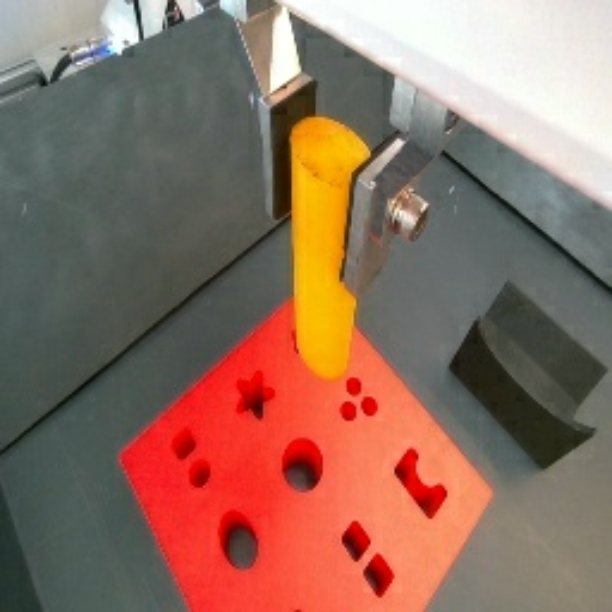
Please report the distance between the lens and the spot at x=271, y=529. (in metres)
Around 0.300 m.
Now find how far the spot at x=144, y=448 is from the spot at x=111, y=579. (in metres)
Straight line: 0.091 m.
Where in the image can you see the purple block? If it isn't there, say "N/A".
N/A
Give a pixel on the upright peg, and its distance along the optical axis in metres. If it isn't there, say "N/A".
x=326, y=252, 0.147 m
